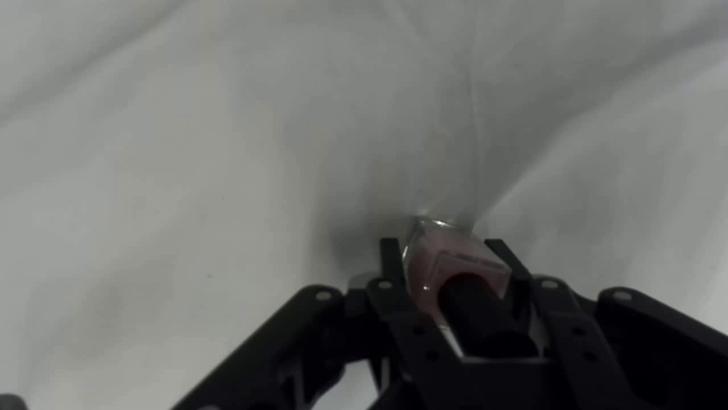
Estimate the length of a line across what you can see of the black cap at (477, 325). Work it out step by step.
Actual span ≈ 1.7 cm
Edge pixels: (456, 338), (508, 308)
Span in the image = √((508 - 456)² + (338 - 308)²) = 60 px
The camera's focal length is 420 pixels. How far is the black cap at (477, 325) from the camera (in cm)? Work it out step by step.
Depth = focal length · actual span / span in the image = 420 · 1.7 / 60 = 11.9 cm
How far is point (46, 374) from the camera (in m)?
0.18
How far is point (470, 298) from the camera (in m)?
0.12
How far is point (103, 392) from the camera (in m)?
0.19
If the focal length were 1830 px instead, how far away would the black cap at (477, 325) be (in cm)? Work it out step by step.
Depth = focal length · actual span / span in the image = 1830 · 1.7 / 60 = 51.9 cm
